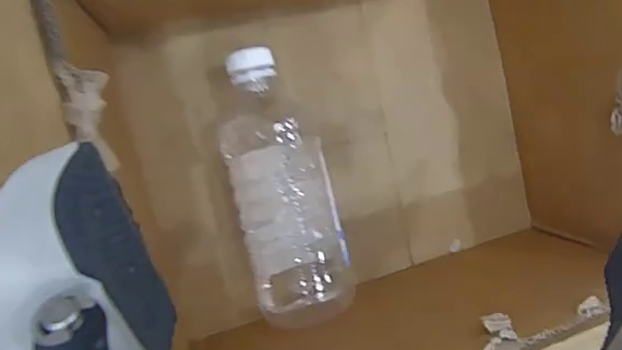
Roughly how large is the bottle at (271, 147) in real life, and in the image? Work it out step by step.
Physical size ≈ 18.3 cm
Opposite edges: (247, 48), (314, 323)
Apparent size = √((314 - 247)² + (323 - 48)²) = 283 px
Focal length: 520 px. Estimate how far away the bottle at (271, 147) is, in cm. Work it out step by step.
Distance = focal length · physical size / apparent size = 520 · 18.3 / 283 = 33.6 cm
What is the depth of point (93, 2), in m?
0.263
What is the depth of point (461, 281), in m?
0.374
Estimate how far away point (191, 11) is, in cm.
33.9
